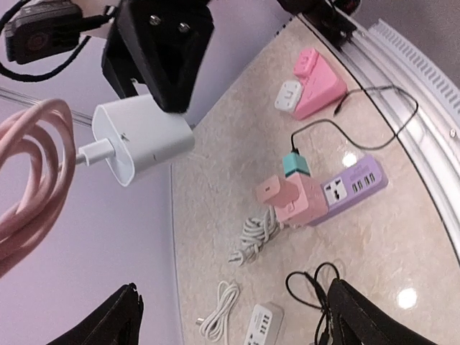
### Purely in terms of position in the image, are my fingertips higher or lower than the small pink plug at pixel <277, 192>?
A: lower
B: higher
A

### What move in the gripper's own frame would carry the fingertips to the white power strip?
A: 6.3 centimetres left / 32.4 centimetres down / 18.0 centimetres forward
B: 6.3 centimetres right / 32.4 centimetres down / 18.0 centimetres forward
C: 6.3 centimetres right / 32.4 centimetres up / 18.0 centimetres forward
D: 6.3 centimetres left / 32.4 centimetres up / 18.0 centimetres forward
B

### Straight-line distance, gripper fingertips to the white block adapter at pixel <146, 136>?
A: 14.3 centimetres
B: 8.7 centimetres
B

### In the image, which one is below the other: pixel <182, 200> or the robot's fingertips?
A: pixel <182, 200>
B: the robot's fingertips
B

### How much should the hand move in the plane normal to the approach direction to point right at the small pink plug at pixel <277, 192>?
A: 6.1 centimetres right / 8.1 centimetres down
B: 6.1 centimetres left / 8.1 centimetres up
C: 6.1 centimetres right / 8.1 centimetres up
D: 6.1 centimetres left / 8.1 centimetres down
A

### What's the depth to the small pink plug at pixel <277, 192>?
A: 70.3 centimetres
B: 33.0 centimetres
B

